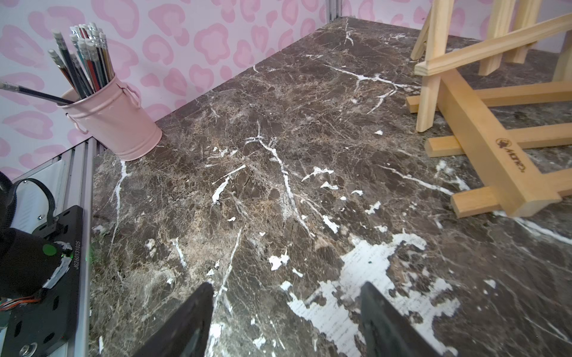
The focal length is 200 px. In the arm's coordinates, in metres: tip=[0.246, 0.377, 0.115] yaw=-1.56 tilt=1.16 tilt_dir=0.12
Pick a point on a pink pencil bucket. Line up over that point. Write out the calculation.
Pink pencil bucket: at (114, 123)
Spot straight below the gripper: (312, 321)
Offset right in the image: about -0.296 m
Offset up in the image: about 0.250 m
Image right, in the arm's axes = (cos(yaw), sin(yaw)) = (cos(-1.56), sin(-1.56)) = (0.011, -1.000)
Image up, in the arm's axes = (-sin(yaw), cos(yaw)) = (1.000, 0.011)
Move = offset right * image right + offset up * image up = -0.296 * (0.011, -1.000) + 0.250 * (1.000, 0.011) = (0.247, 0.299) m
Target = tip + move = (0.246, 0.377) + (0.247, 0.299) = (0.493, 0.676) m
Distance to move = sqrt(0.247^2 + 0.299^2) = 0.388 m
Lined up before moving (within 0.02 m)? 0.388 >= 0.02, so no
